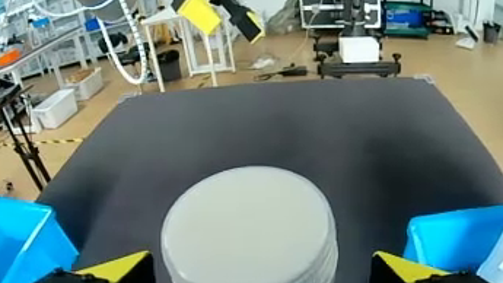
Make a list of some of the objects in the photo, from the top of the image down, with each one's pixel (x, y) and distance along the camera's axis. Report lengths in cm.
blue plastic bin: [395, 16]; 344.2 cm
black trash can: [490, 31]; 318.0 cm
black trash can: [168, 61]; 264.2 cm
white storage box: [86, 88]; 269.6 cm
white storage box: [56, 110]; 225.2 cm

